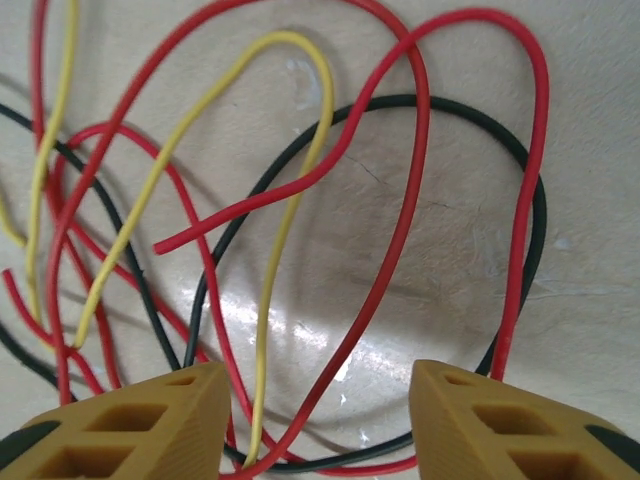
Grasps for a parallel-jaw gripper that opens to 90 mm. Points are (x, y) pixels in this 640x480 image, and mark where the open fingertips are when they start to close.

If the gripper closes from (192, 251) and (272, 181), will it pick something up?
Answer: No

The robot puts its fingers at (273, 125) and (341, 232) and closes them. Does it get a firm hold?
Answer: Yes

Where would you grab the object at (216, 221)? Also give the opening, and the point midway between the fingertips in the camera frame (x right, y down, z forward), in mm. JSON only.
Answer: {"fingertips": [[274, 137], [342, 215]], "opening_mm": 30, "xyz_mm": [-3, -18, 113]}

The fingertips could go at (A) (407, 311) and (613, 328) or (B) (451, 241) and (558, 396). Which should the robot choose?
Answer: A

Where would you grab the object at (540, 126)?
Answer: [[432, 249], [611, 283]]

